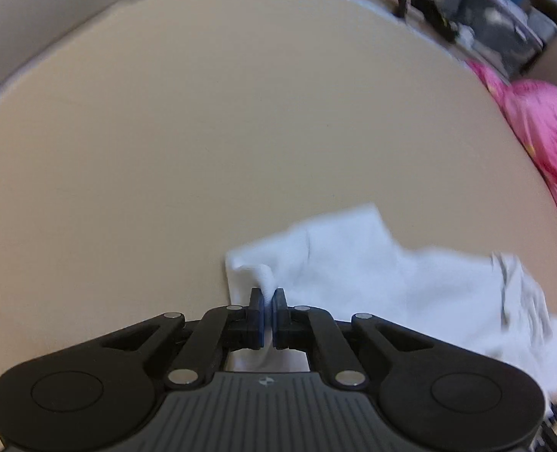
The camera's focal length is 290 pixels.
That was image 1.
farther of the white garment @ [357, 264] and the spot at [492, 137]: The spot at [492, 137]
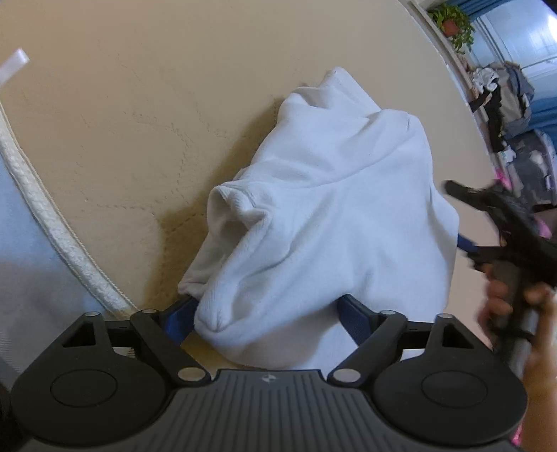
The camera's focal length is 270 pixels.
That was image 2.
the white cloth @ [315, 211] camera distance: 147mm
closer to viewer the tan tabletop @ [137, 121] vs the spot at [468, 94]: The tan tabletop @ [137, 121]
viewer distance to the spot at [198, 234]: 176mm
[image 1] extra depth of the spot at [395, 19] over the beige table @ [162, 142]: 671mm
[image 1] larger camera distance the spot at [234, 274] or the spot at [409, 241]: The spot at [409, 241]
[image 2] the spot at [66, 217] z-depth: 126mm
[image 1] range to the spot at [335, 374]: 61mm
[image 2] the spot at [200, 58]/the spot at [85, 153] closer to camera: The spot at [85, 153]
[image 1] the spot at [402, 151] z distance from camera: 316mm
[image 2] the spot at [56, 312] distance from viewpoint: 113mm
